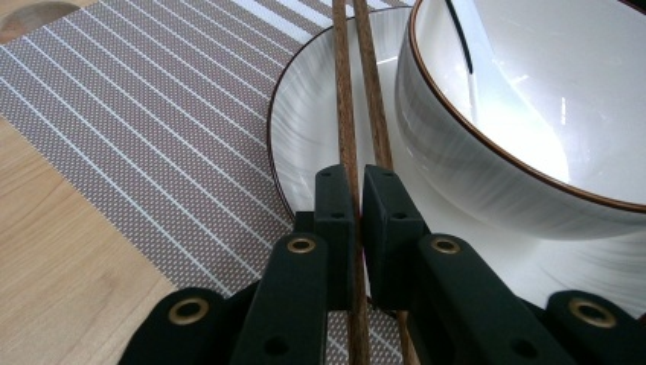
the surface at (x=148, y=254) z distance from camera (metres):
0.141
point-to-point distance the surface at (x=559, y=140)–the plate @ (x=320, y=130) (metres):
0.105
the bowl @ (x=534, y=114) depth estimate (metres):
0.142
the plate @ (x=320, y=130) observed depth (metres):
0.168
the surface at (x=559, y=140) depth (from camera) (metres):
0.138
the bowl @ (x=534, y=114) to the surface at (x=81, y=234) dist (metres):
0.204
